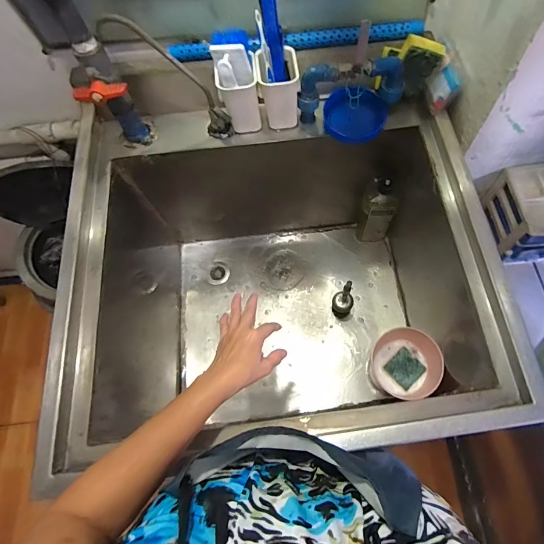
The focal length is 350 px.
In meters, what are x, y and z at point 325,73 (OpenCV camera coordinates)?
(0.101, -0.356, 0.623)

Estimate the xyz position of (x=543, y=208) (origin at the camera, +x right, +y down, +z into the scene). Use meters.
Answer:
(0.577, -0.134, 0.675)

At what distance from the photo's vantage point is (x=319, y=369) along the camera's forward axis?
3.059ft

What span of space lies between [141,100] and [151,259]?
451mm

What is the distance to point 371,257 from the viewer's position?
40.78 inches

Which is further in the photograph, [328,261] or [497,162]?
[328,261]

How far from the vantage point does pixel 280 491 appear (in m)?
0.27

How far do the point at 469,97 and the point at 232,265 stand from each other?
0.73 m

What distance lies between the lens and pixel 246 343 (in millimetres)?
501

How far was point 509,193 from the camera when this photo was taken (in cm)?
71.0

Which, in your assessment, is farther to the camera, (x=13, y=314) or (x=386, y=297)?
(x=13, y=314)

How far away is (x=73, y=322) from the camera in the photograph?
0.60 metres

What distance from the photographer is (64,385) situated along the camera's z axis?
0.56 m

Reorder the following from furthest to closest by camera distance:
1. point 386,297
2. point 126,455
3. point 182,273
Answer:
point 182,273, point 386,297, point 126,455

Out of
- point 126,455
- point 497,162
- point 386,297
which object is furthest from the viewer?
point 386,297

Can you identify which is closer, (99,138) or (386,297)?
(99,138)

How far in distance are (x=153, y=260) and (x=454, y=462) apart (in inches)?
52.11

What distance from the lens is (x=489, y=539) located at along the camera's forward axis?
1.16 meters

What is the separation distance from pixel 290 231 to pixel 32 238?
72.3 cm

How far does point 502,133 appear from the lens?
607mm

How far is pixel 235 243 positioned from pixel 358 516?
0.89m

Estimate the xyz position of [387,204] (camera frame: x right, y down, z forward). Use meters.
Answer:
(0.304, -0.173, 0.874)

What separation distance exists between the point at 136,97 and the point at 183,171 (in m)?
0.29
